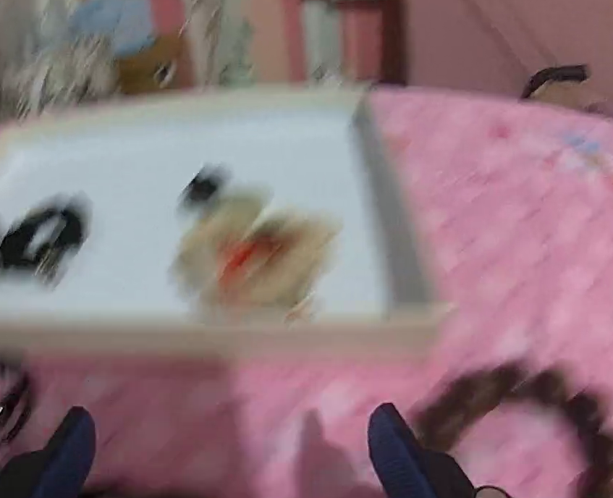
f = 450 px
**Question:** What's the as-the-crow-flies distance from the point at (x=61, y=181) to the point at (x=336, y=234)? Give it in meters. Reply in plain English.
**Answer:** From the point at (x=61, y=181) to the point at (x=336, y=234) it is 0.223 m.

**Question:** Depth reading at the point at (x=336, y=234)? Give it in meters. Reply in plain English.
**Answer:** The scene depth at the point at (x=336, y=234) is 0.249 m.

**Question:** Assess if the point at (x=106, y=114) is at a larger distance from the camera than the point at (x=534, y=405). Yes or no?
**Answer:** Yes

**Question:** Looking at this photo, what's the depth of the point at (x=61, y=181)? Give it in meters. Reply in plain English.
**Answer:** The point at (x=61, y=181) appears at a camera distance of 0.313 m.

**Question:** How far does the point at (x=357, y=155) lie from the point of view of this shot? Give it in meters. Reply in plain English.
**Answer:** The point at (x=357, y=155) appears at a camera distance of 0.316 m.

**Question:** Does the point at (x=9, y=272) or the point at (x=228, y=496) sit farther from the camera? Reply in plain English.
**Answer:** Of the two, the point at (x=9, y=272) and the point at (x=228, y=496), the farther is the point at (x=9, y=272).

